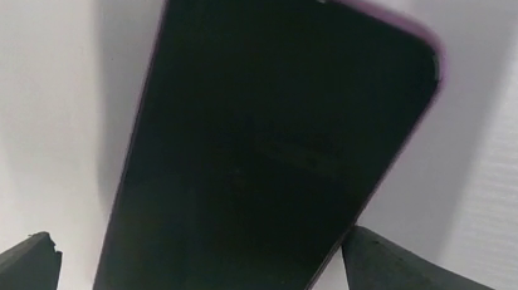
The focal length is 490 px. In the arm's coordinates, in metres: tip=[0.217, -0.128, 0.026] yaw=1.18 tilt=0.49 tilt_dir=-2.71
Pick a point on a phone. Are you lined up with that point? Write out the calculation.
Phone: pixel (288, 88)
Where the gripper would land: (213, 217)
Error right in the image ≈ 0.020 m
Error up in the image ≈ 0.046 m
Image right, in the arm's axes = (cos(yaw), sin(yaw)) = (cos(1.18), sin(1.18)) = (0.381, 0.925)
Image up, in the arm's axes = (-sin(yaw), cos(yaw)) = (-0.925, 0.381)
Move = error right · image right + error up · image up = 0.020 · (0.381, 0.925) + 0.046 · (-0.925, 0.381) = (-0.035, 0.036) m
Target = tip + move = (0.217, -0.128) + (-0.035, 0.036) = (0.182, -0.092) m
Length of the move = √((-0.035)² + 0.036²) = 0.050 m
Lined up (within 0.02 m)? 0.050 ≥ 0.02, so no
